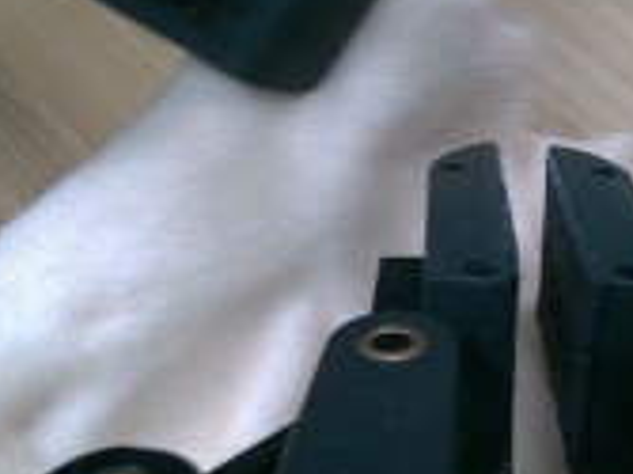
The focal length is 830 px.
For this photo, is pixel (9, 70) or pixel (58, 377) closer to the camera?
That's pixel (58, 377).
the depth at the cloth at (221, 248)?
Close to 0.113 m.
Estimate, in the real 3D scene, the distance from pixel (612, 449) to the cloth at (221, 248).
Best guess: 0.059 m.
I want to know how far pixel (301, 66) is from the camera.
Maybe 0.103 m.
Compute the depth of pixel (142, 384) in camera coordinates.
0.106 m.
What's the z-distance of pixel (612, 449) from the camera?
Estimated at 0.072 m.
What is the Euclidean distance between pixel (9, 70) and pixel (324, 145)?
0.092 m
